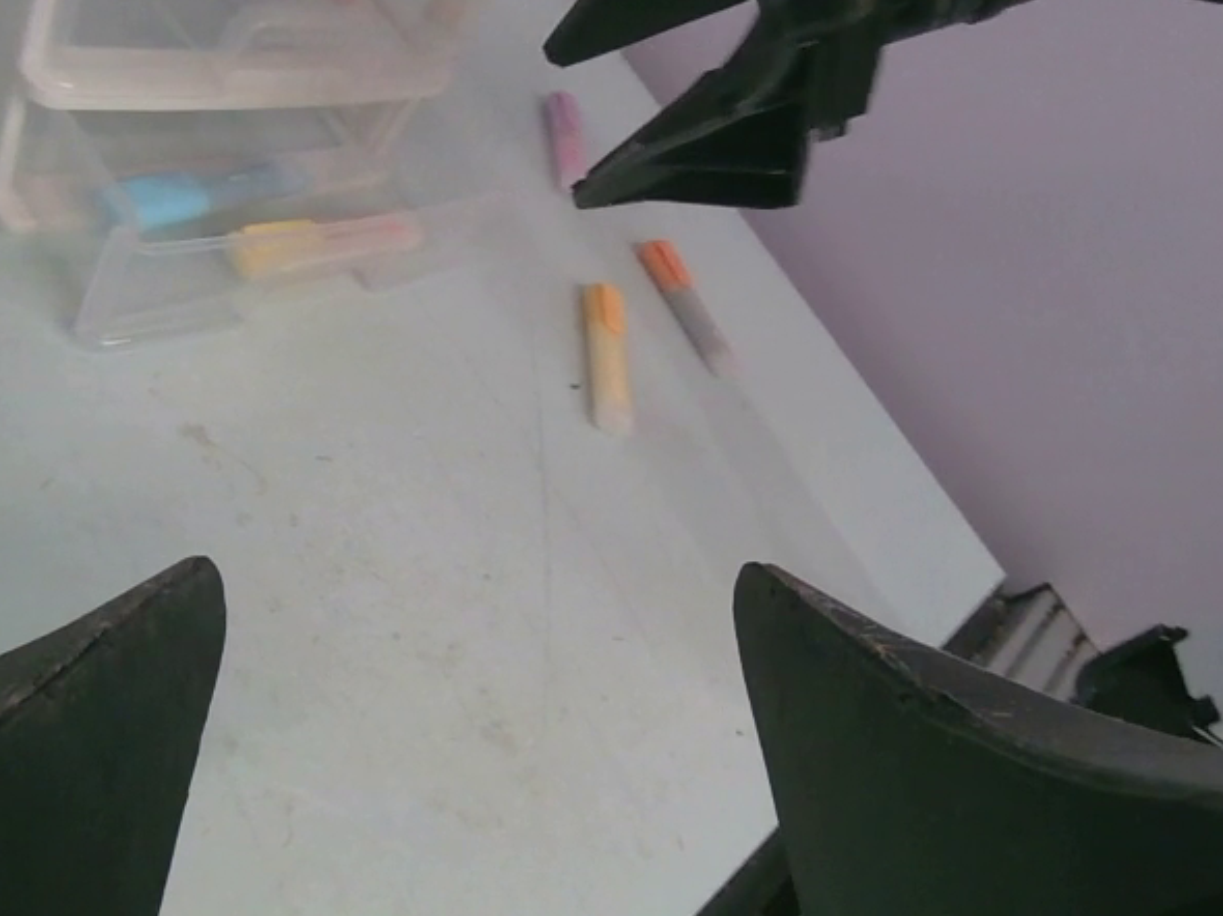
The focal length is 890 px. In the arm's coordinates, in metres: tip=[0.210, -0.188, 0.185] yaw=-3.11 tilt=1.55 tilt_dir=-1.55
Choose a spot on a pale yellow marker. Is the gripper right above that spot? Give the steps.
Pale yellow marker: pixel (604, 303)
Spot straight below the gripper: (155, 850)
Offset right in the image ≈ 0.198 m
Offset up in the image ≈ 0.352 m
Image right, in the arm's axes = (cos(yaw), sin(yaw)) = (cos(-3.11), sin(-3.11)) = (-1.000, -0.032)
Image up, in the arm's axes = (-sin(yaw), cos(yaw)) = (0.032, -1.000)
Move = offset right × image right + offset up × image up = 0.198 × (-1.000, -0.032) + 0.352 × (0.032, -1.000) = (-0.187, -0.358) m
Goal = tip + move = (0.210, -0.188) + (-0.187, -0.358) = (0.023, -0.546) m
Length of the move = √((-0.187)² + (-0.358)²) = 0.404 m
Lined up (within 0.02 m)? 0.404 ≥ 0.02, so no
